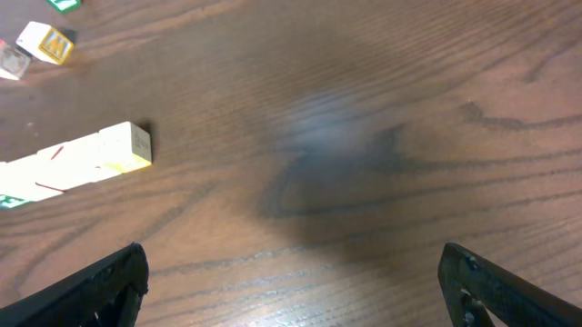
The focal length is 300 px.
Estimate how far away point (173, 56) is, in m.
0.299
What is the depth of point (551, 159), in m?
0.206
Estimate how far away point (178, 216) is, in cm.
24.3
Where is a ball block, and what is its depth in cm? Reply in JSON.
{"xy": [125, 142], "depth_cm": 23.8}
